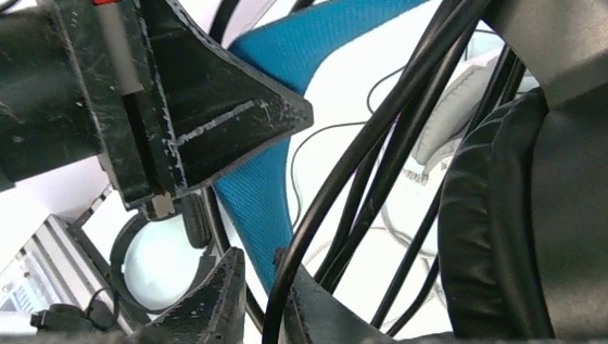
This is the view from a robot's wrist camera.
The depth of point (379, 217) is 51 centimeters.
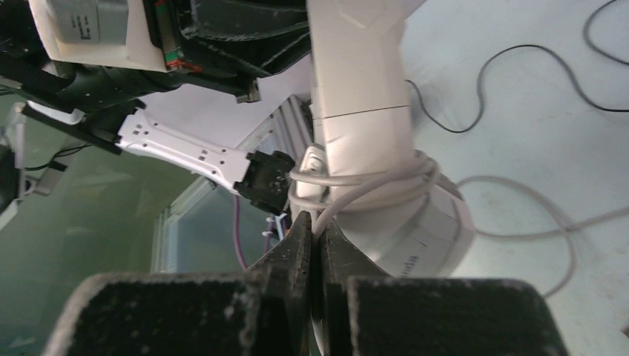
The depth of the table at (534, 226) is 34 centimeters.
